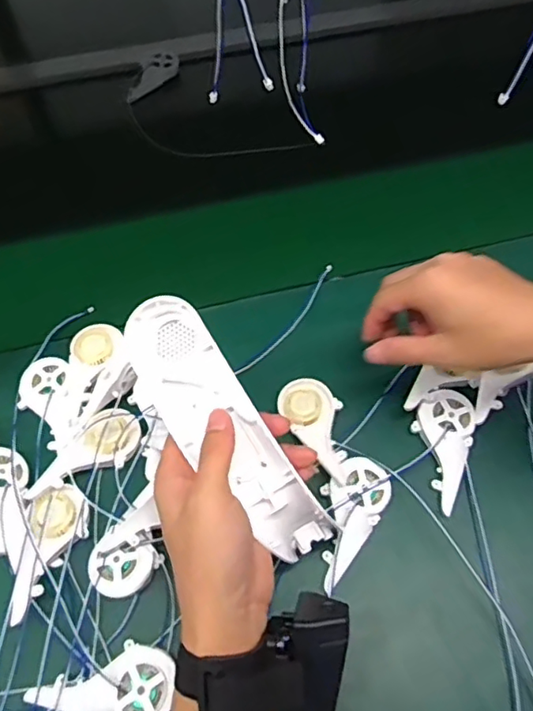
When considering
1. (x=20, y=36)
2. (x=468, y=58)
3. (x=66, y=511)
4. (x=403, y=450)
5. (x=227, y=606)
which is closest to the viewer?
(x=227, y=606)

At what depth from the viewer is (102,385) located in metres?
0.45

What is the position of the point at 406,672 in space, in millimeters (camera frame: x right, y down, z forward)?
(91, 206, 379)

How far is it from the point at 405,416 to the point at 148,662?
0.859ft

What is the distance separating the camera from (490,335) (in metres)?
0.36

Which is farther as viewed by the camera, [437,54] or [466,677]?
[437,54]

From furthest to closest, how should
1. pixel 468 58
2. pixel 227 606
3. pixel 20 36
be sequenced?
pixel 20 36 → pixel 468 58 → pixel 227 606

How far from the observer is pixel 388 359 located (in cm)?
40.8

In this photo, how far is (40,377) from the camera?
0.47 metres

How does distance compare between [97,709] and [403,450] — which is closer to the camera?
[97,709]

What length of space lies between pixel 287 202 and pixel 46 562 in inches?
20.74

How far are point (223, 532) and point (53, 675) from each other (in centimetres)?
17.1

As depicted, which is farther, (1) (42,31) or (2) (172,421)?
(1) (42,31)

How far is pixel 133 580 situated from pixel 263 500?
11.7cm

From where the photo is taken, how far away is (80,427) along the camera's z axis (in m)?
0.45

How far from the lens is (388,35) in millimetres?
732

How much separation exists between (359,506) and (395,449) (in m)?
0.08

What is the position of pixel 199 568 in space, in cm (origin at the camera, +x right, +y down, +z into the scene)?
(-3.6, 11.2, 30.4)

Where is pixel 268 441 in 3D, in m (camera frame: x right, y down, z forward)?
(0.001, 0.052, 0.347)

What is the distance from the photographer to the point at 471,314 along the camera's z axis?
1.199 ft

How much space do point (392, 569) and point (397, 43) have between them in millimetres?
662

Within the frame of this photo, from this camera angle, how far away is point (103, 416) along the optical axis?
452 millimetres

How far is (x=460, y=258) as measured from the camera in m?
0.38
